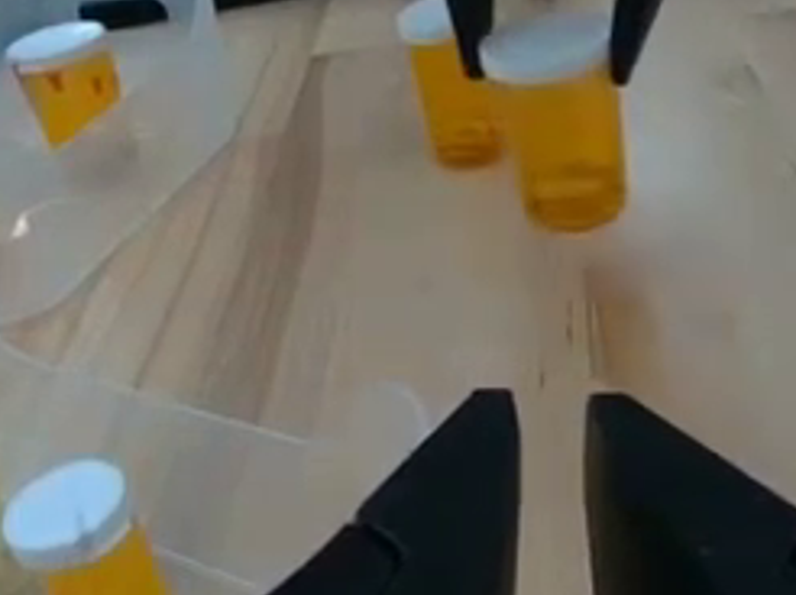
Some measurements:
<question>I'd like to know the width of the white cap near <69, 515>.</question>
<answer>~26 mm</answer>
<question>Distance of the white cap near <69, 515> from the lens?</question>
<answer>~220 mm</answer>
